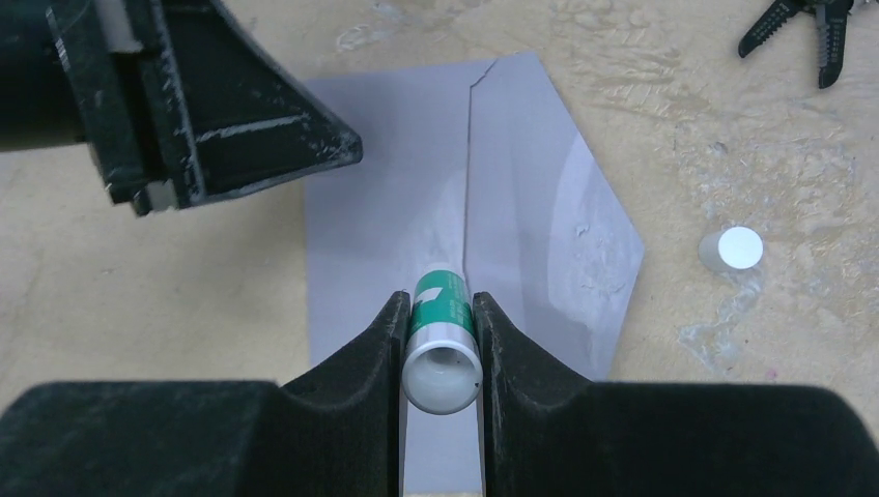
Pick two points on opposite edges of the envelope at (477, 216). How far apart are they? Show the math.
Physical span ≈ 16.2 cm
Edges: (306, 216), (626, 216)
Span in the image = 626 - 306 = 320 px
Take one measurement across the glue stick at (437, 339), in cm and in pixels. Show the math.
Physical span ≈ 1.7 cm
Edges: (408, 339), (475, 339)
Span in the image = 475 - 408 = 67 px
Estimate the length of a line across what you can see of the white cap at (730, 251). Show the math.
Physical span ≈ 1.8 cm
Edges: (728, 230), (733, 270)
Span in the image = √((733 - 728)² + (270 - 230)²) = 40 px
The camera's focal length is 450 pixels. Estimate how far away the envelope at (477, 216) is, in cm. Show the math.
Distance = focal length × physical span / span in the image = 450 × 16.2 / 320 = 22.8 cm
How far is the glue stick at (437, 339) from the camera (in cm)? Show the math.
Distance = focal length × physical span / span in the image = 450 × 1.7 / 67 = 11.4 cm
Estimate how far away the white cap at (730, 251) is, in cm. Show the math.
Distance = focal length × physical span / span in the image = 450 × 1.8 / 40 = 20.2 cm
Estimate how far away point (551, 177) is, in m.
0.231
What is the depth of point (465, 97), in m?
0.240
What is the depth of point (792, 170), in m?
0.225
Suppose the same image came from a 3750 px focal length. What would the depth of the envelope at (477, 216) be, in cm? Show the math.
Distance = focal length × physical span / span in the image = 3750 × 16.2 / 320 = 189.8 cm
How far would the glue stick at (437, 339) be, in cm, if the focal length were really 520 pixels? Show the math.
Distance = focal length × physical span / span in the image = 520 × 1.7 / 67 = 13.2 cm
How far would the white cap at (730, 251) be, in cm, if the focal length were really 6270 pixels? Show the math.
Distance = focal length × physical span / span in the image = 6270 × 1.8 / 40 = 282.1 cm
